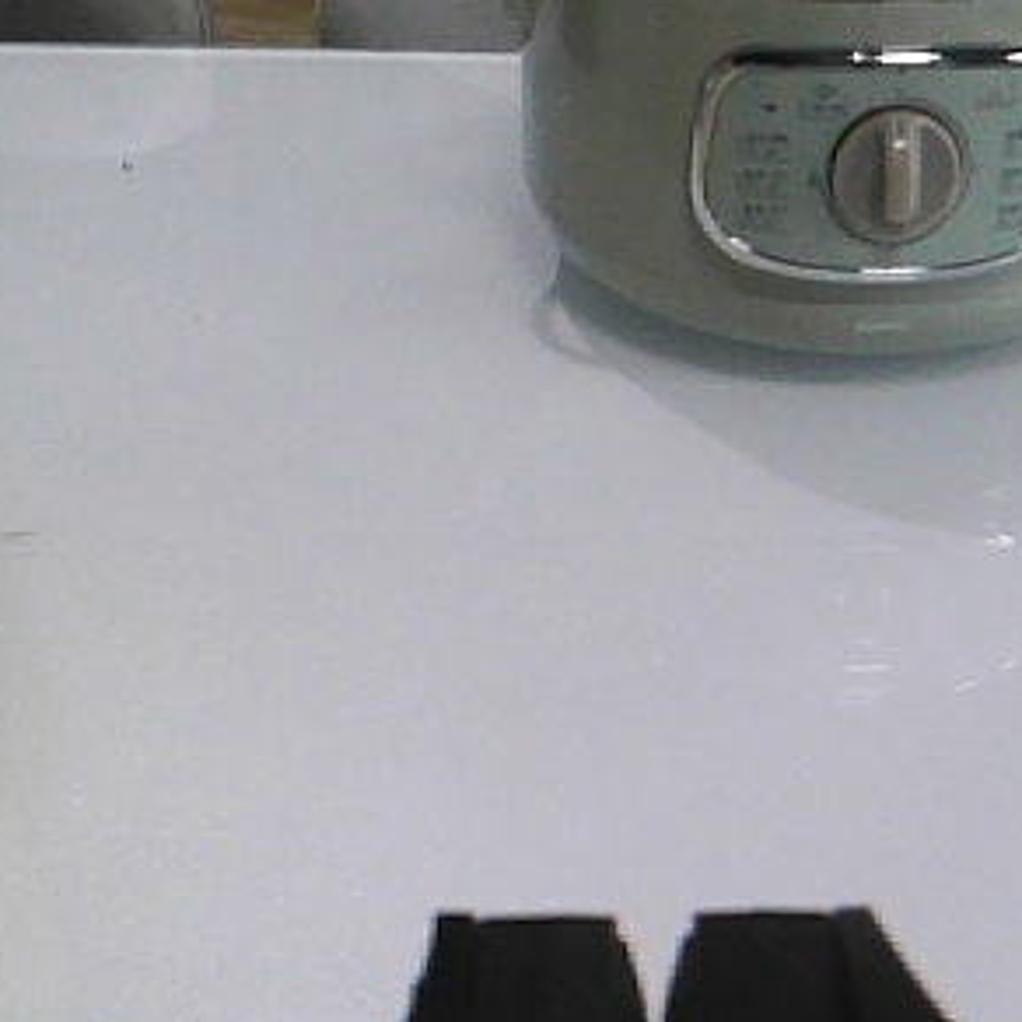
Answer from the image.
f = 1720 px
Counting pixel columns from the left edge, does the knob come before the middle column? no
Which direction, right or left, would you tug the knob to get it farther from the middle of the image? right
